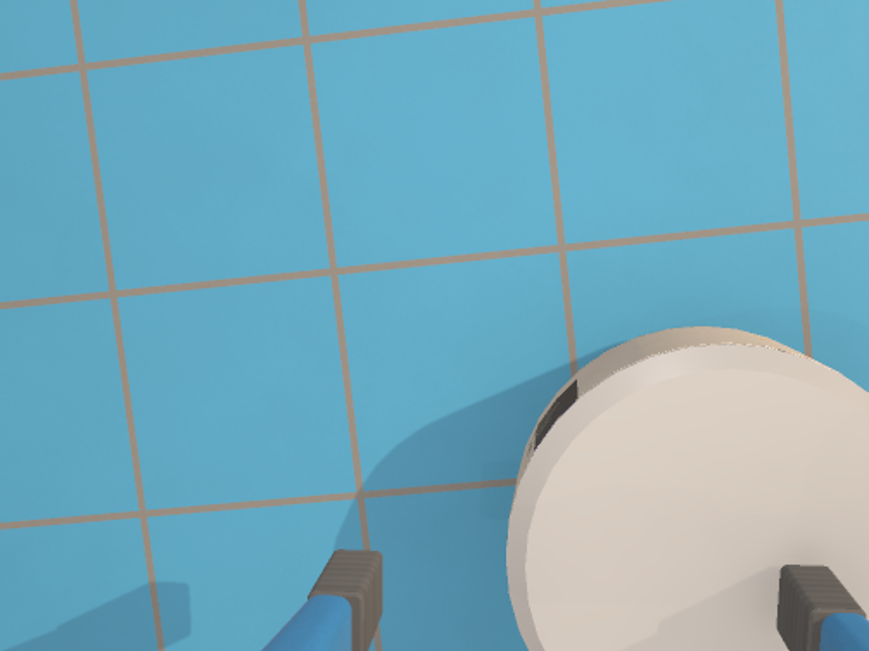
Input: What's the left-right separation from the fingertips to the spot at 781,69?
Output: 4.7 centimetres to the right
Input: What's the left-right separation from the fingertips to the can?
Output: 2.5 centimetres to the right
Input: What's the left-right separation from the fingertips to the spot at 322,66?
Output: 5.8 centimetres to the left
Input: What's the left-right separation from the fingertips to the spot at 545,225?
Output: 0.6 centimetres to the left
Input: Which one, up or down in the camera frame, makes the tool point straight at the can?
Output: up
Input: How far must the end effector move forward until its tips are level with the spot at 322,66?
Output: 4.4 centimetres
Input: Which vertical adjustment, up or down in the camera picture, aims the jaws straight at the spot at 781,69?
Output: up
